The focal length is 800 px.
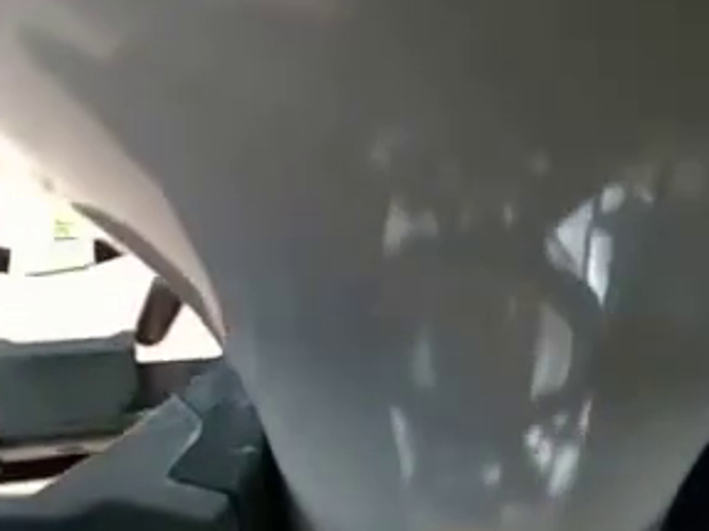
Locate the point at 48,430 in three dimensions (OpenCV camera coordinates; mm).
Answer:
(-57, 31, 152)

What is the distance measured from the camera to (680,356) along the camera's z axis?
0.06m

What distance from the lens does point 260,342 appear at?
0.07 meters

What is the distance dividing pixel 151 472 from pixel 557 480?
0.03 metres

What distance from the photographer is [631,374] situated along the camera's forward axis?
61 millimetres

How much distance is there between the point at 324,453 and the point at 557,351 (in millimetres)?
22

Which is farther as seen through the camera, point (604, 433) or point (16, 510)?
point (604, 433)

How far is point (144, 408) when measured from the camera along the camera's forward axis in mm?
162

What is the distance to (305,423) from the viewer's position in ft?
0.23

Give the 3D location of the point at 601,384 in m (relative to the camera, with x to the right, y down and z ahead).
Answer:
(0.019, 0.009, 0.061)

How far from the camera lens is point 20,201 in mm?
410

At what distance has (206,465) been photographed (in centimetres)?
6.5

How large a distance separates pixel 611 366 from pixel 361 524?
2.6cm

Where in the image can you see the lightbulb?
(463, 134)

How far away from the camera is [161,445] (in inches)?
2.69

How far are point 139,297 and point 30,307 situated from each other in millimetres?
43
